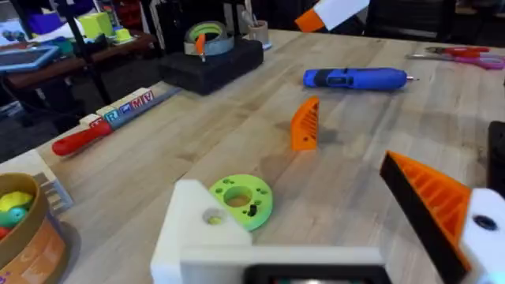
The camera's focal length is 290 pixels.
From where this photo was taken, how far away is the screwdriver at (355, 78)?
It's 58.6 centimetres away.

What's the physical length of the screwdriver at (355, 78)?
Probably 23.9 centimetres.

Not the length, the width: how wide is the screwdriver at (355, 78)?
About 4.3 centimetres, judging by the image.

